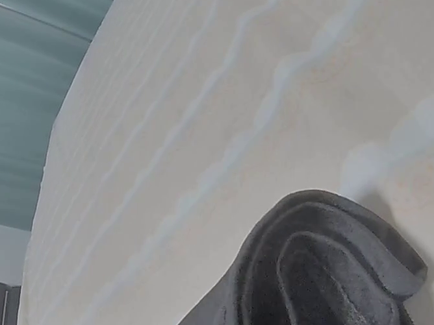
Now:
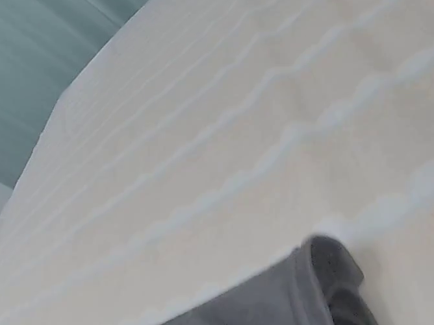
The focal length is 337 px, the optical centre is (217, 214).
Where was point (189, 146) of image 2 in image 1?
[179, 125]
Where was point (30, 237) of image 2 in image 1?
[54, 270]
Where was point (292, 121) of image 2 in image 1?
[282, 58]
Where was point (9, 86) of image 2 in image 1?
[3, 131]
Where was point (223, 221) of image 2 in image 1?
[234, 194]
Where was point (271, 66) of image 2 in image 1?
[244, 12]
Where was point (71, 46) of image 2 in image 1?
[51, 74]
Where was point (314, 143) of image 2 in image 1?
[314, 71]
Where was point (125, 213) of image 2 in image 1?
[132, 217]
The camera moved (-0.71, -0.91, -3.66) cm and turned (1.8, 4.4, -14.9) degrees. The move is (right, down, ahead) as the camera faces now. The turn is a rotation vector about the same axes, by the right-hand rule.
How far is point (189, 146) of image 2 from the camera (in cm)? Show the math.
In image 1: (179, 125)
Lens distortion: small
With the camera's turn undone = (179, 125) rotated by (-1.8, -4.4, 14.9) degrees = (176, 125)
Shift in y = 125 - 146 = -21 px
Pixels from centre = 125 - 214 = -89 px
Depth = (focal length * move down - pixels from centre * move ahead) / shift = (337 * (-0.91) - (-89) * (-3.66)) / (-21) = (-306.67 - 325.74) / (-21) = -632.41 / (-21) = 30.1 cm
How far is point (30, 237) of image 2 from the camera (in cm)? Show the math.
In image 1: (54, 270)
Lens distortion: too large to triangulate
Depth by eye ≈ 57.3 cm
